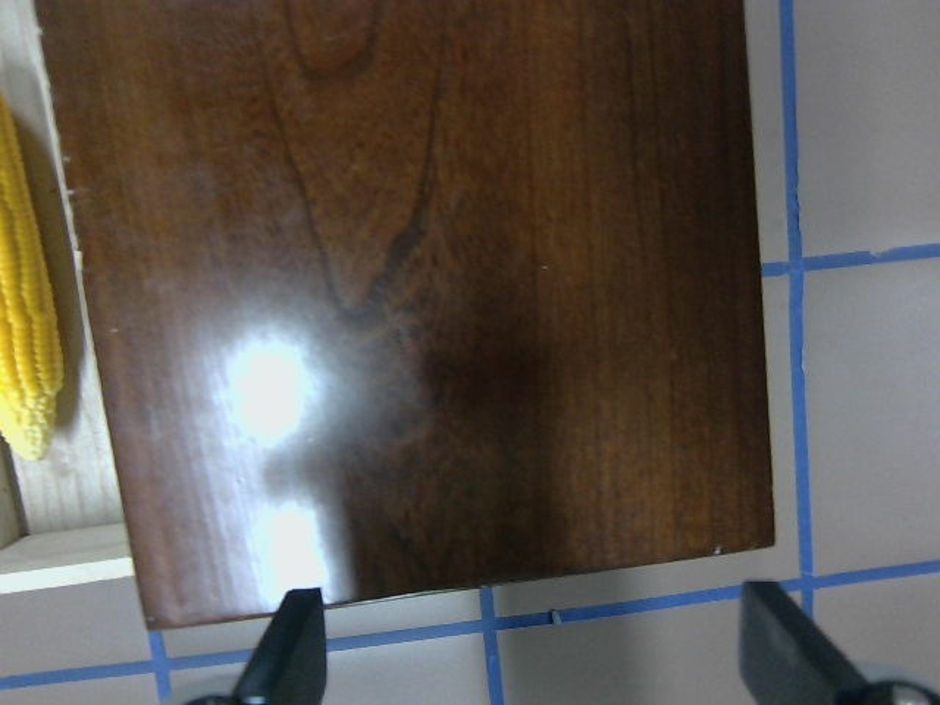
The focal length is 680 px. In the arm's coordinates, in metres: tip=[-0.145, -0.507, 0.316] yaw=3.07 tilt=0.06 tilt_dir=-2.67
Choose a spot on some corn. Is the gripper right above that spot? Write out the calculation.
Corn: at (31, 348)
Going straight down, the gripper lands at: (491, 474)
Offset right in the picture ≈ -0.211 m
Offset up in the picture ≈ 0.052 m
Picture right, in the arm's axes = (cos(yaw), sin(yaw)) = (cos(3.07), sin(3.07)) = (-0.997, 0.072)
Picture up, in the arm's axes = (-sin(yaw), cos(yaw)) = (-0.072, -0.997)
Move = offset right × picture right + offset up × picture up = -0.211 × (-0.997, 0.072) + 0.052 × (-0.072, -0.997) = (0.207, -0.067) m
New position = tip + move = (-0.145, -0.507) + (0.207, -0.067) = (0.062, -0.574) m
Length of the move = √(0.207² + (-0.067)²) = 0.218 m
Lined up (within 0.02 m)? 0.218 ≥ 0.02, so no
